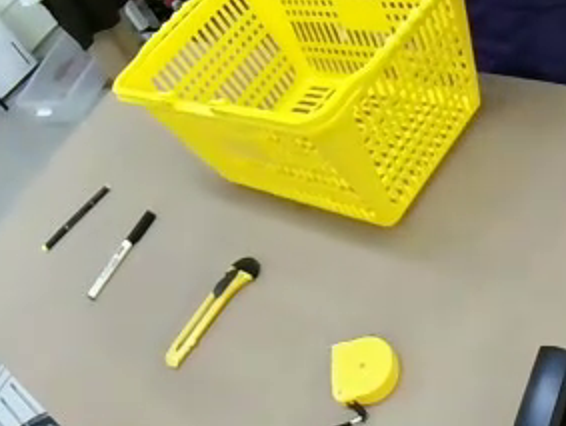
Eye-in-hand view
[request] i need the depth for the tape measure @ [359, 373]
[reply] 0.608 m
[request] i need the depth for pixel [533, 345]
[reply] 0.564 m
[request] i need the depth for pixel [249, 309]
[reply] 0.755 m
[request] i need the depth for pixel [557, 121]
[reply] 0.708 m
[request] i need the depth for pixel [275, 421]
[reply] 0.646 m
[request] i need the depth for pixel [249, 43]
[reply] 0.904 m
